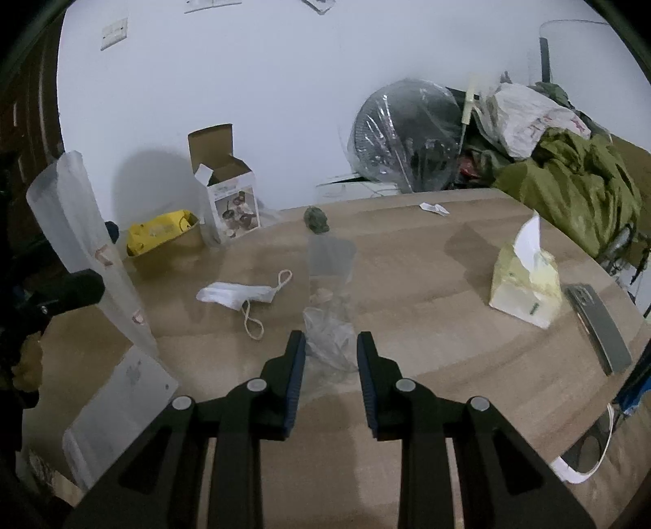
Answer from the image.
<question>What distance is the point at <219, 277> from the camera at?
A. 65.7cm B. 37.5cm</question>
<answer>B</answer>
<question>Need depth of the point at <378, 69> from the camera.
A. 28.0cm B. 133.7cm C. 12.8cm D. 61.2cm</question>
<answer>D</answer>
<question>I'm trying to tell which is farther from the camera, the point at <275, 336> or the point at <282, 272>.
A. the point at <282, 272> B. the point at <275, 336></question>
<answer>A</answer>
<question>Order the point at <518, 406> and the point at <477, 183> by distance to the camera: which is closest?
A. the point at <518, 406> B. the point at <477, 183></question>
<answer>A</answer>
<question>Let me check the distance from the point at <477, 183> to the point at <230, 93>.
A. 136.5cm B. 84.3cm</question>
<answer>B</answer>
<question>In three-dimensional space, how far apart are the point at <518, 406> and the point at <275, 336>?
A. 60.5cm B. 27.9cm C. 12.9cm</question>
<answer>B</answer>
<question>How much distance separates the camera from the point at <230, 93>?
A. 25.6cm B. 12.5cm C. 52.3cm D. 6.1cm</question>
<answer>C</answer>
<question>What is the Euclidean distance between the point at <282, 272> and the point at <378, 69>?
A. 147.7cm B. 105.2cm C. 74.9cm D. 53.3cm</question>
<answer>C</answer>
